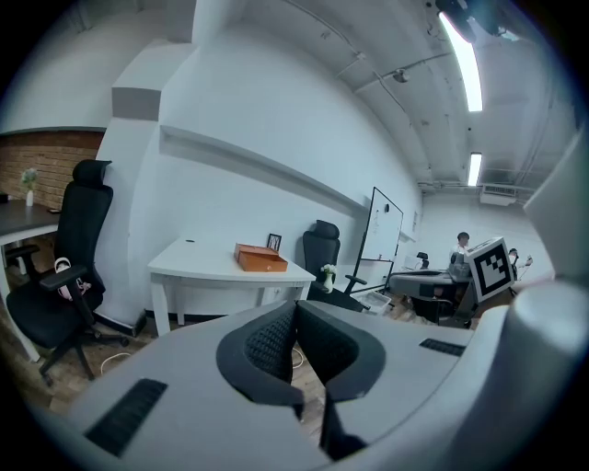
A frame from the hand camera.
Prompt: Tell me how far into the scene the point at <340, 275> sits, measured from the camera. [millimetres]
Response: Around 2390 millimetres.

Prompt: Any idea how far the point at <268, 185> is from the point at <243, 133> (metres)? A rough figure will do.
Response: It comes to 0.60 metres.

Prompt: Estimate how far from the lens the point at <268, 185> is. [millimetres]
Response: The depth is 1500 millimetres.

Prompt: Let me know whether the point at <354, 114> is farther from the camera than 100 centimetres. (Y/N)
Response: Y

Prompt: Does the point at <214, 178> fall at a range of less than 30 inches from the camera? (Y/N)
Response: N

